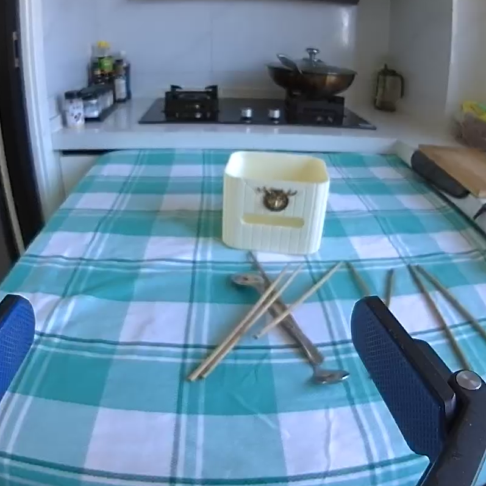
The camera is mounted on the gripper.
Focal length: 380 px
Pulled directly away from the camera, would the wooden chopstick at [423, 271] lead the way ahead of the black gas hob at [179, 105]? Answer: no
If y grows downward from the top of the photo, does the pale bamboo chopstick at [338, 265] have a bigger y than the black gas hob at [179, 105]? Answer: yes
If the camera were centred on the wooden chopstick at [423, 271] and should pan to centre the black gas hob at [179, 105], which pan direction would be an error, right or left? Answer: right
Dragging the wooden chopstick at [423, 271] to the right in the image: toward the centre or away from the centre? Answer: away from the centre
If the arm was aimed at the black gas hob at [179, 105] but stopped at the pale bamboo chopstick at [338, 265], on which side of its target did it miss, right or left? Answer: right
